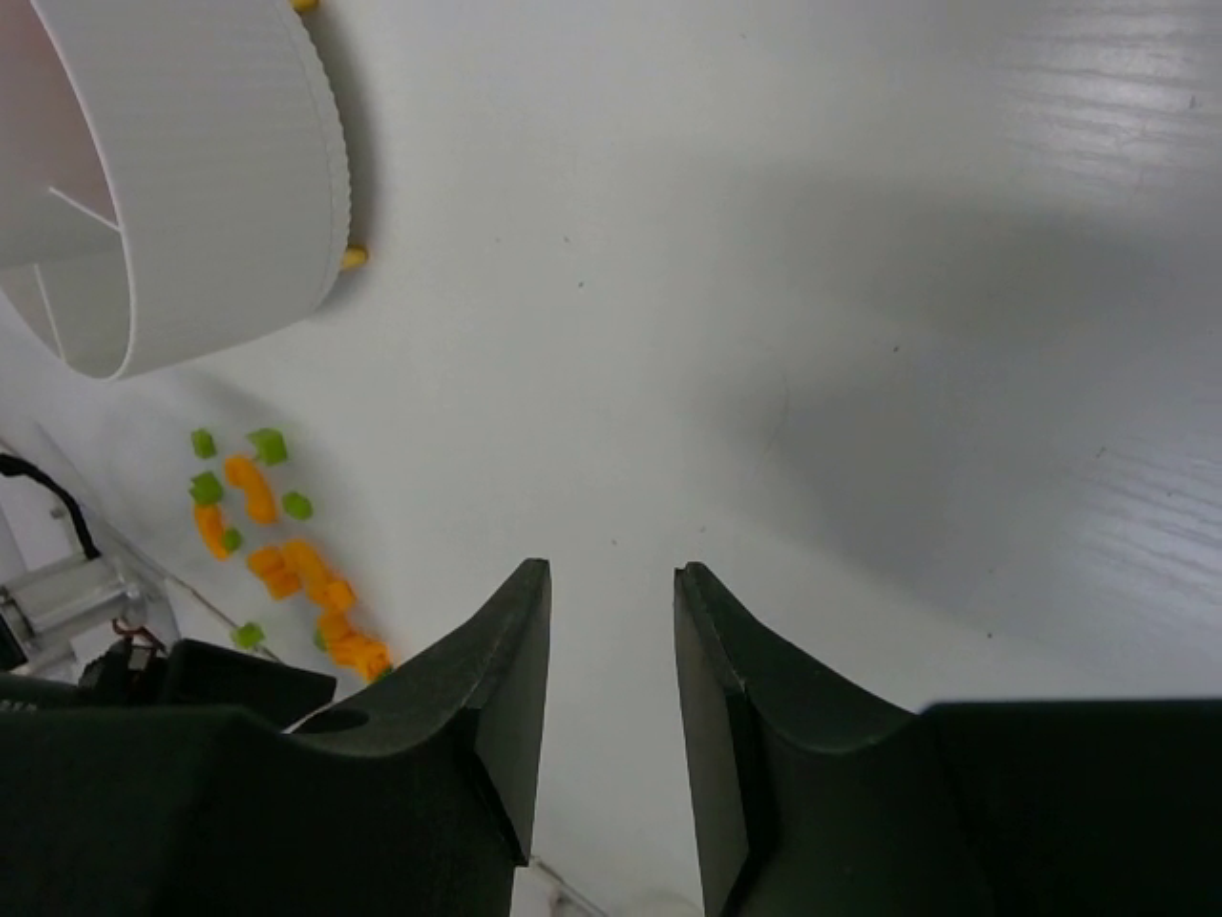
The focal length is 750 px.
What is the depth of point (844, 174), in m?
0.181
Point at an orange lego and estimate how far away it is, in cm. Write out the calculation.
Position in the image: (243, 472)
Edges: (233, 457), (272, 523)
Size in the image = √((272 - 233)² + (523 - 457)²) = 77 px
True size ≈ 4.4 cm
Depth = focal length × true size / size in the image = 750 × 4.4 / 77 = 42.9 cm
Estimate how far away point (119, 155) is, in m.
0.198
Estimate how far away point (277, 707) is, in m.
0.352
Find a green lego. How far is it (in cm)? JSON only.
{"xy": [270, 440], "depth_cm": 39.5}
